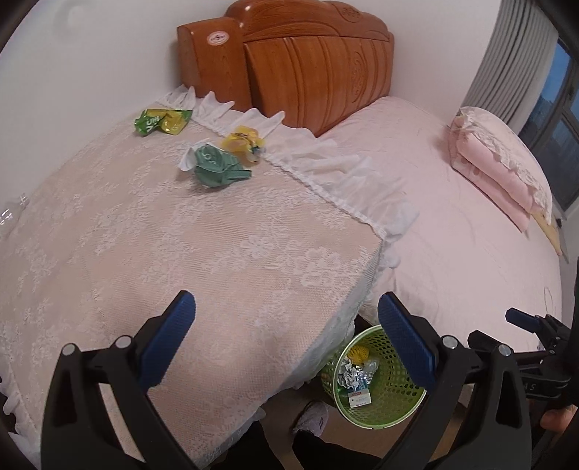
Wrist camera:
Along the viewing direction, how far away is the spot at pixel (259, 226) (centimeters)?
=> 25.3
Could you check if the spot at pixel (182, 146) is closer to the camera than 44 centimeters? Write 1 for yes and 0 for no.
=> 1
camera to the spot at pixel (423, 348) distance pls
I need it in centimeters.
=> 6.6
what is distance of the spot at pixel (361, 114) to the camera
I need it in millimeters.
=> 1053
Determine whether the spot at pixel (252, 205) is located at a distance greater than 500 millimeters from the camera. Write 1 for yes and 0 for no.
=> 0
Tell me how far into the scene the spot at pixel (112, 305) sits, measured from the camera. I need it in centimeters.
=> 18.4
